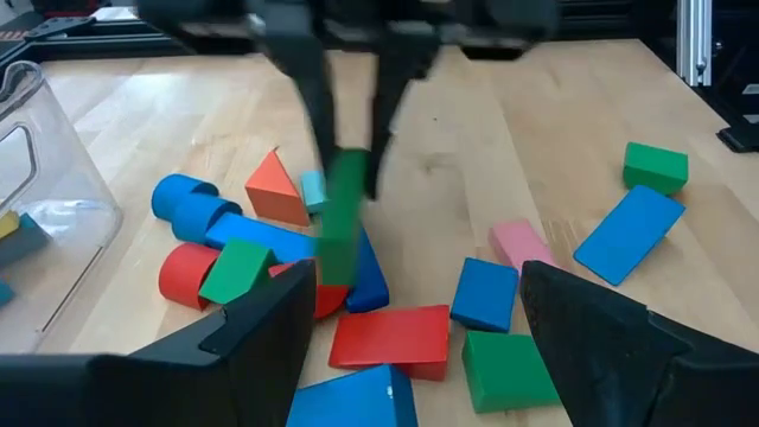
A speaker who always confuses left and right asks for 'the right one' of the dark blue long block @ (636, 224) and the pink long block @ (517, 244) in this picture. Which do they actually want, the pink long block @ (517, 244) or the dark blue long block @ (636, 224)? the pink long block
If someone blew on the pink long block @ (517, 244) from the side facing the middle of the photo, which way would it drift in the image, left or right? right
Which direction, right or left, in the camera's frame, would you tell someone to slide the green block @ (655, 165) so it sits level with the gripper side to side? left
To pass between the dark blue long block @ (636, 224) and the red block @ (399, 337) without going around either, which side of the dark blue long block @ (636, 224) should the fingers skim past, right or left? left
